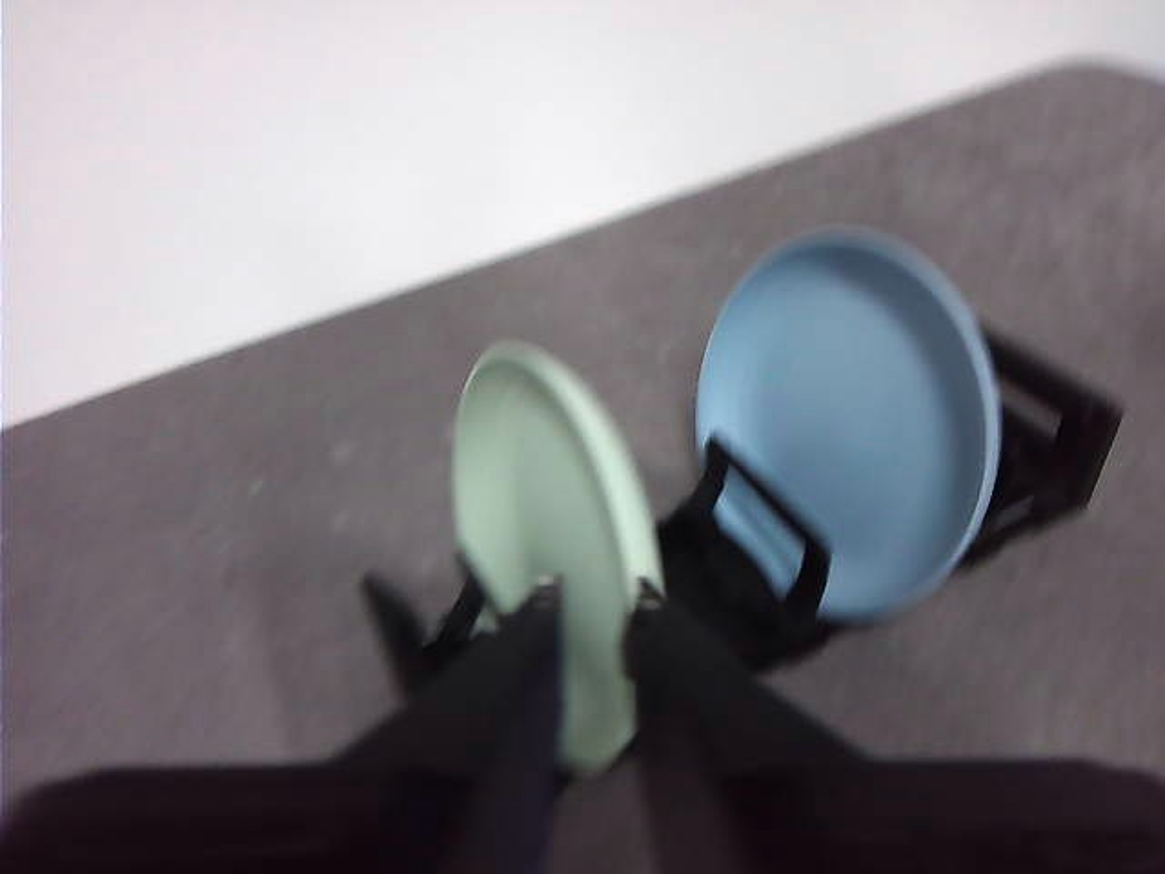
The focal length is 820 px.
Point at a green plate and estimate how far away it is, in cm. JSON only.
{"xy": [548, 490], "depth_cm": 42.2}
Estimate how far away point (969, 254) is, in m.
0.715
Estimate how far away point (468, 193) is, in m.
0.751
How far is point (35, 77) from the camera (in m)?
0.574
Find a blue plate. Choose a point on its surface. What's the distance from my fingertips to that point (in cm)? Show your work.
Where the fingertips would meet: at (595, 605), depth ≈ 13.3 cm
Blue plate: at (847, 381), depth ≈ 45.9 cm
Ahead = object depth − fingertip depth = 45.9 − 13.3 = 32.6 cm
Right of the fingertips ≈ 13.9 cm
Down from the fingertips ≈ -5.8 cm
Straight-line distance = √(ahead² + right² + down²) = √(32.6² + 13.9² + (-5.8)²) = 35.9 cm
